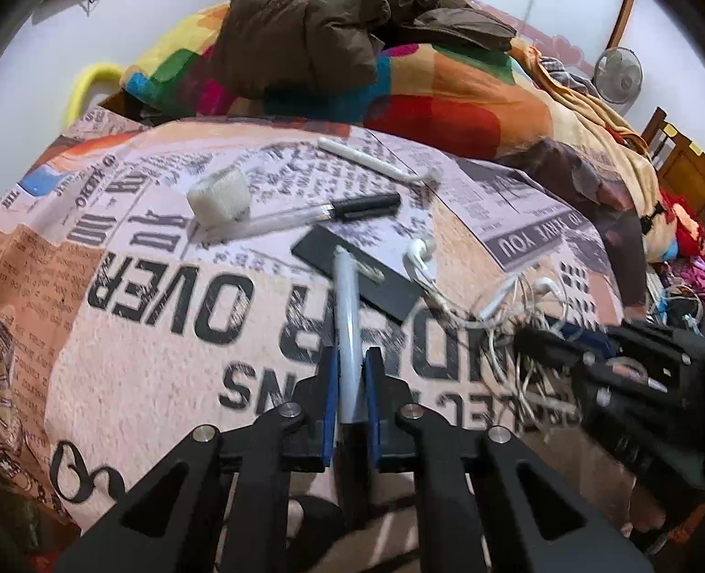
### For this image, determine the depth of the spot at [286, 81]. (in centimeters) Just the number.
22.8

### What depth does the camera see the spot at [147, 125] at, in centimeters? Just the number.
40.0

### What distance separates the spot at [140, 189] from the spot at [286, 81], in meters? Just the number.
0.178

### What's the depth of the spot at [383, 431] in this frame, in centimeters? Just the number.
7.3

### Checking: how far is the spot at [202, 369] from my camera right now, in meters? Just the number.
0.116

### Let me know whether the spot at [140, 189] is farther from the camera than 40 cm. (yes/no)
no

